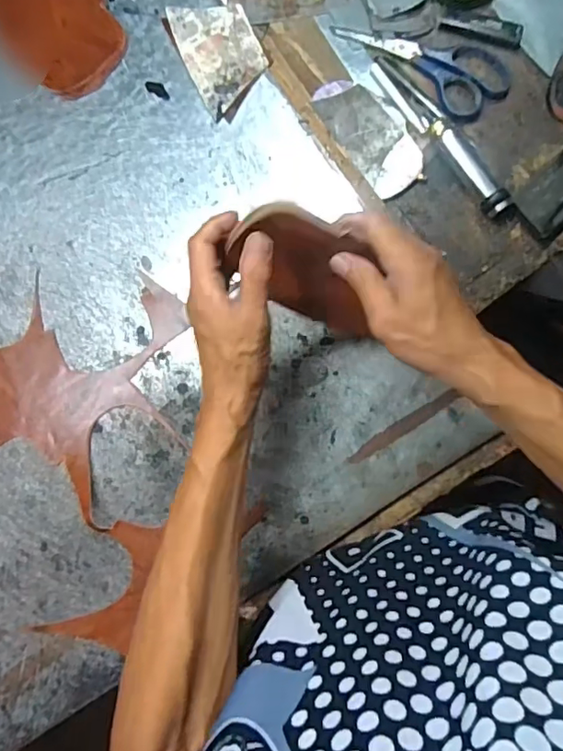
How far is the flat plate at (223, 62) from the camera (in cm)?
53.5
